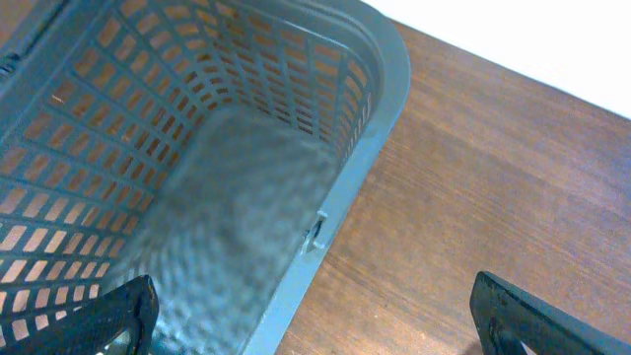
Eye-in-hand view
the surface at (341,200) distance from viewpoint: 20 centimeters.
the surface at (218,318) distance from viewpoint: 43 centimeters.
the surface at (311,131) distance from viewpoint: 47 centimeters.
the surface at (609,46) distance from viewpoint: 41 centimeters.
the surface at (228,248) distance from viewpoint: 45 centimeters.
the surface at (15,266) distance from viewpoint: 33 centimeters.
